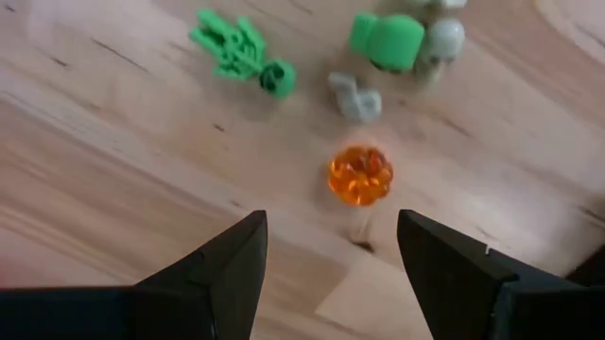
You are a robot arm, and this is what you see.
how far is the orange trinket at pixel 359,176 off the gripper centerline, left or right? Right: 0.3 inches
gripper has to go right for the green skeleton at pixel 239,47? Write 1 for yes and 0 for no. 0
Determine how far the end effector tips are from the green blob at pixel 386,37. 2.5 inches
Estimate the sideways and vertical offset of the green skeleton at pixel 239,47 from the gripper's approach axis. Left: 1.3 inches, up: 2.3 inches
